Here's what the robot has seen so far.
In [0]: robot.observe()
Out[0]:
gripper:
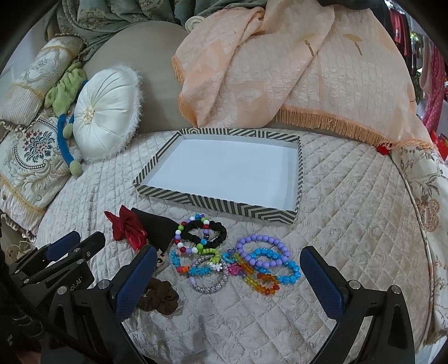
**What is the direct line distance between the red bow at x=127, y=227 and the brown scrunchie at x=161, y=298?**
Estimated: 12.4 centimetres.

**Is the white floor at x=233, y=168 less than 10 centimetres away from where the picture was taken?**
no

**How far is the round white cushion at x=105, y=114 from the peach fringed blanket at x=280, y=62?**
The distance is about 56.1 centimetres.

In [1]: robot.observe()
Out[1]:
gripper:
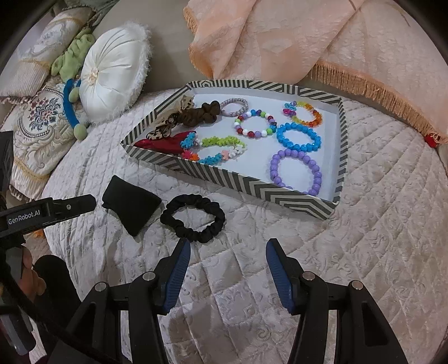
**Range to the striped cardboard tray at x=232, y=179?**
Approximately 17.4 centimetres.

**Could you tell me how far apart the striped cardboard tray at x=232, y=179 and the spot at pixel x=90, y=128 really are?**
About 66.7 centimetres, straight-line.

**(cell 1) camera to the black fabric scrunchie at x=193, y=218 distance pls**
The camera is 18.8 centimetres from the black fabric scrunchie at x=193, y=218.

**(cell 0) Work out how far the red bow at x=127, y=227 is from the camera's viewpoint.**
24.1 centimetres.

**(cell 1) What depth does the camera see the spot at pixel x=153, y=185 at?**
23.0 centimetres or so.

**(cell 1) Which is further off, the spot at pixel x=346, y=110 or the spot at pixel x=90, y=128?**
Farther: the spot at pixel x=90, y=128

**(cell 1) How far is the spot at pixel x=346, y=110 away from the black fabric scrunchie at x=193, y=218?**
The distance is about 33.9 centimetres.

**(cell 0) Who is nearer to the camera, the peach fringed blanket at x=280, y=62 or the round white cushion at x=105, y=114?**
Should be the peach fringed blanket.

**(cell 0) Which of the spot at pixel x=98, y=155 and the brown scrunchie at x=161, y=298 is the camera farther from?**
The spot at pixel x=98, y=155 is the more distant one.

